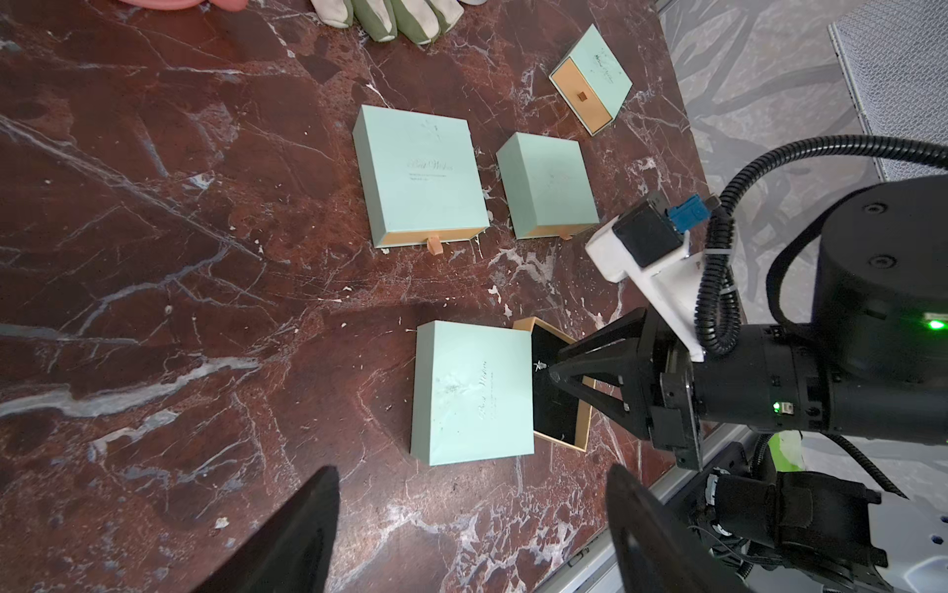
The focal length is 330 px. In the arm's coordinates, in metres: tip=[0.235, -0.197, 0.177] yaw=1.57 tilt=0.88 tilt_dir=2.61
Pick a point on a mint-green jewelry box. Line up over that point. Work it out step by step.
Mint-green jewelry box: pixel (471, 391)
Where the gripper would land: (347, 429)
Offset right in the picture ≈ 0.078 m
Offset up in the picture ≈ 0.024 m
Picture right, in the arm's axes = (cos(yaw), sin(yaw)) = (cos(1.57), sin(1.57)) = (0.001, 1.000)
Picture up, in the arm's axes = (-sin(yaw), cos(yaw)) = (-1.000, 0.001)
Move = offset right × picture right + offset up × picture up = 0.078 × (0.001, 1.000) + 0.024 × (-1.000, 0.001) = (-0.024, 0.078) m
Target = tip + move = (0.235, -0.197) + (-0.024, 0.078) = (0.211, -0.119) m
Distance to move = √((-0.024)² + 0.078²) = 0.082 m
Lined up already (within 0.02 m)? 0.082 ≥ 0.02, so no
